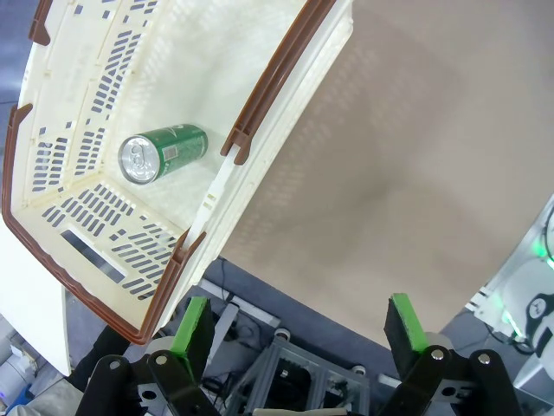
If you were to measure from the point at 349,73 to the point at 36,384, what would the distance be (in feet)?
9.690

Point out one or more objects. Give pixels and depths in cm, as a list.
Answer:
- cream Shopping basket (277,95): 17.7 cm

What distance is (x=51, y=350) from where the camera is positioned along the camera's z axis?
0.776 m

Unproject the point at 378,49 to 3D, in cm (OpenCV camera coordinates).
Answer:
(12.0, -19.2, 32.1)

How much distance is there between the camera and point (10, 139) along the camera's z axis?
0.241m

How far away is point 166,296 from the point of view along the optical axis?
0.837 ft

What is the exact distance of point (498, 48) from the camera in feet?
0.917

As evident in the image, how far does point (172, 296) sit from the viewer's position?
0.268 metres

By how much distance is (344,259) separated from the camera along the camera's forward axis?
1.398 ft

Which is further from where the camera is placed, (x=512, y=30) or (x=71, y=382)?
(x=71, y=382)

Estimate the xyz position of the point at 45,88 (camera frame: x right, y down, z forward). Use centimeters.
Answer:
(-24.7, -13.3, 25.2)

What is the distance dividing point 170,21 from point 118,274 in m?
0.341

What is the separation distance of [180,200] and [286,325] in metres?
1.379

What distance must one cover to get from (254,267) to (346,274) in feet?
0.443

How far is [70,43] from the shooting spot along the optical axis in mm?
246

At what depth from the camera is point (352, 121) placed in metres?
0.360

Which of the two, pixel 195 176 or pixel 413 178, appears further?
pixel 195 176

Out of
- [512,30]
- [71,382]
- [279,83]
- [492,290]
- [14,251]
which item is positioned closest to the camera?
[279,83]
